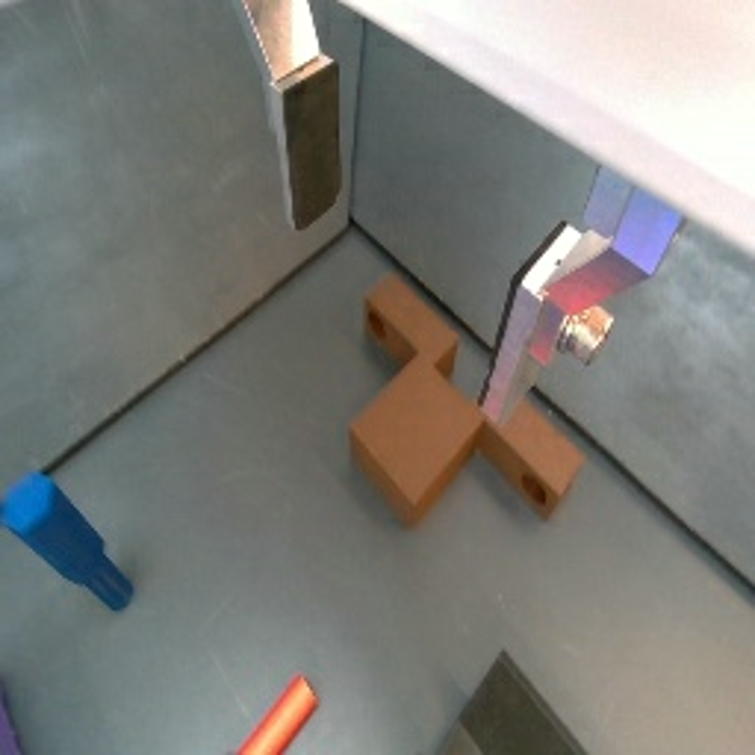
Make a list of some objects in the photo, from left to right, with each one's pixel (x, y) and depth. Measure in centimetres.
- blue plastic peg: [36, 511], 20.3 cm
- orange cylinder: [299, 700], 24.5 cm
- brown block: [399, 319], 35.3 cm
- brown block: [420, 432], 30.7 cm
- brown block: [538, 461], 29.8 cm

